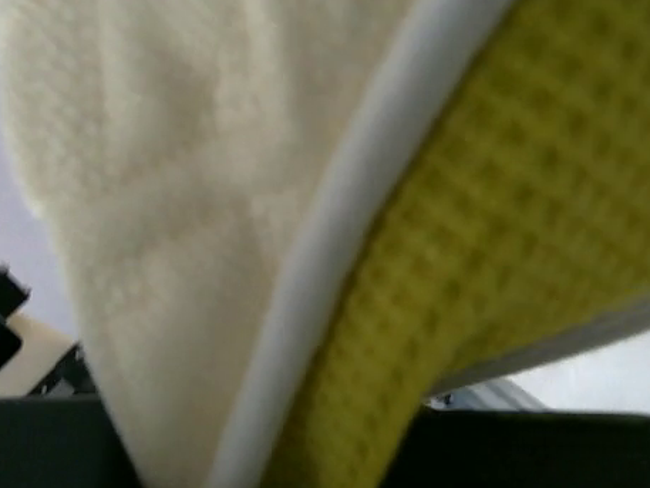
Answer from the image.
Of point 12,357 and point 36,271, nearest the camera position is point 12,357.
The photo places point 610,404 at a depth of 13.0 inches.
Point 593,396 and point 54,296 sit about 28.4 inches from each other.
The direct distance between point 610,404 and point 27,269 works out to 29.3 inches.
